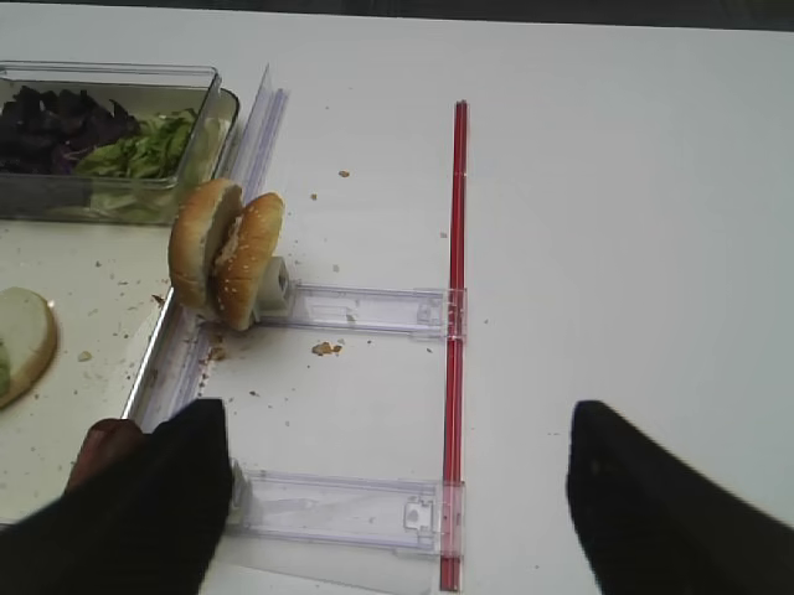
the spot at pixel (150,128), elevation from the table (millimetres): 25
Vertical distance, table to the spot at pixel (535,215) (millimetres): 0
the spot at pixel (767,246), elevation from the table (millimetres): 0
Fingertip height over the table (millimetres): 226
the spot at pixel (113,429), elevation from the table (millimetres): 65
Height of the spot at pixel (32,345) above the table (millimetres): 15
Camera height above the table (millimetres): 341
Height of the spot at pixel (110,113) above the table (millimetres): 18
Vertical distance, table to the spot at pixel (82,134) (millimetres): 21
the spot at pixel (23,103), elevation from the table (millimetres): 30
